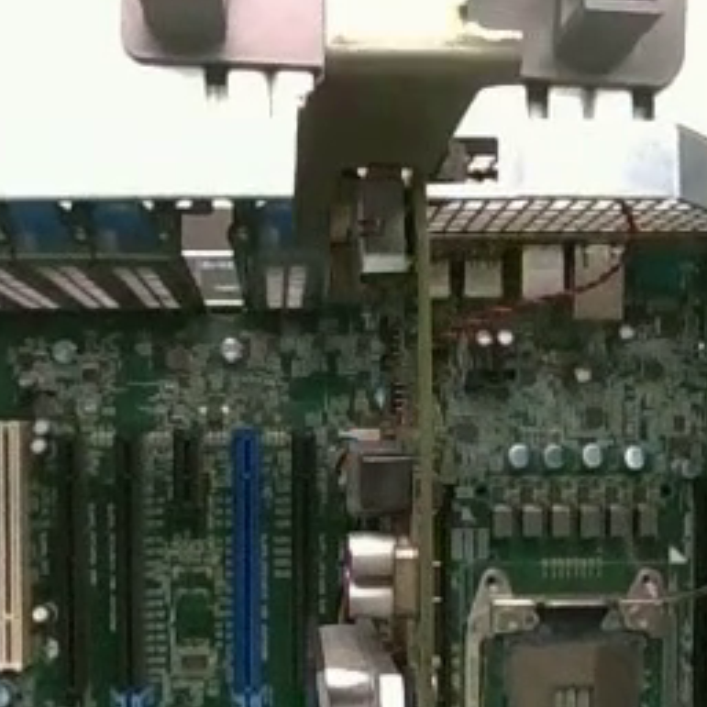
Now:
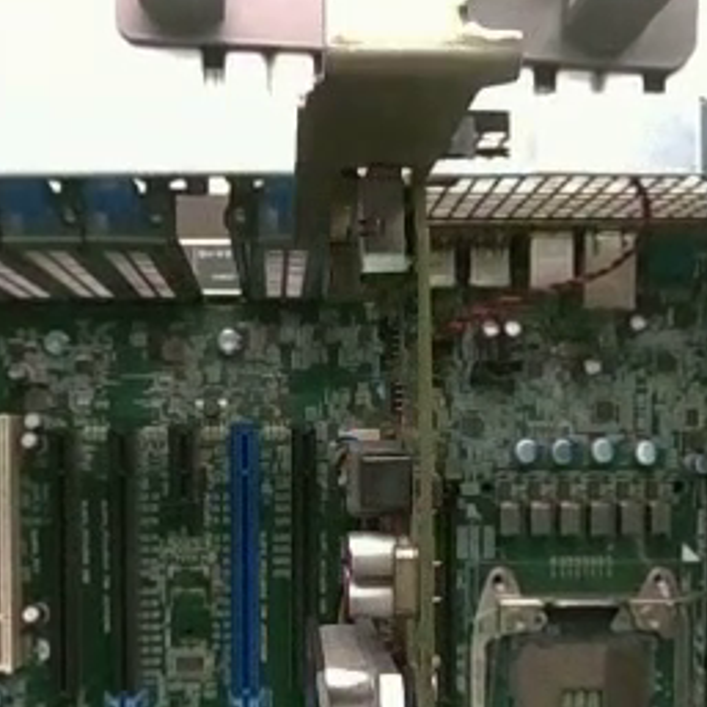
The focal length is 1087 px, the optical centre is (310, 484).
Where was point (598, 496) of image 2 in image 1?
[588, 500]
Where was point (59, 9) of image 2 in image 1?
[66, 29]
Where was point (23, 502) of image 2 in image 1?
[32, 505]
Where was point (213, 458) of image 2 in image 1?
[216, 463]
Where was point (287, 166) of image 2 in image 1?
[288, 181]
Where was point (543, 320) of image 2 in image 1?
[535, 329]
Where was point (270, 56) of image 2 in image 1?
[272, 73]
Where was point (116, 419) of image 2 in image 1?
[122, 425]
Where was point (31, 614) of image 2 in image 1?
[41, 614]
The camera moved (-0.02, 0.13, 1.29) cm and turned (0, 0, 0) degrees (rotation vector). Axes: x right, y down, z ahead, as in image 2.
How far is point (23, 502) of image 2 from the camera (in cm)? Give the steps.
In image 1: (32, 505)
Lens distortion: small
Without the rotation = (32, 505) rotated by (0, 0, 0) degrees = (32, 505)
Shift in x = 32 − 23 = 9 px, too small to triangulate
Estimated depth ≈ 36.3 cm
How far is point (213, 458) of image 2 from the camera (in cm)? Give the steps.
In image 1: (216, 463)
Lens distortion: small
Without the rotation = (216, 463) rotated by (0, 0, 0) degrees = (216, 463)
Shift in y = 463 − 458 = 5 px, too small to triangulate
Estimated depth ≈ 36.6 cm
